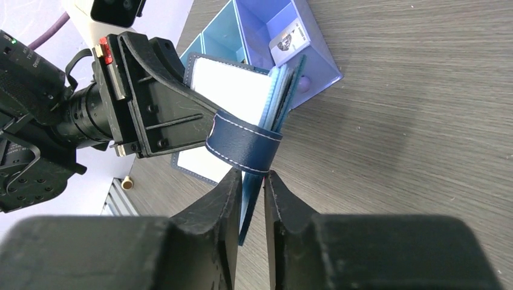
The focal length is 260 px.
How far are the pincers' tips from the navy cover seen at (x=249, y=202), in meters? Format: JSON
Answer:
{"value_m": 0.020}
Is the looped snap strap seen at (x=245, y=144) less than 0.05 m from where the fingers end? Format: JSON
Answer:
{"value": true}
